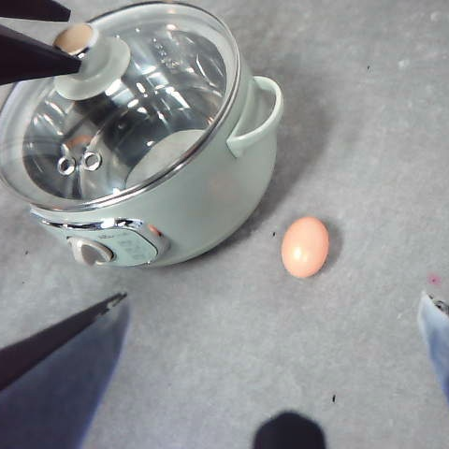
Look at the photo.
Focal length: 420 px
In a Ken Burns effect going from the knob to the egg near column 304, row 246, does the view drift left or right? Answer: right
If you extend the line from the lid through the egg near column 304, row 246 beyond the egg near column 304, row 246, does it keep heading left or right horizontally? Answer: right
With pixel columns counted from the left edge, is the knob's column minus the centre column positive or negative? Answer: negative
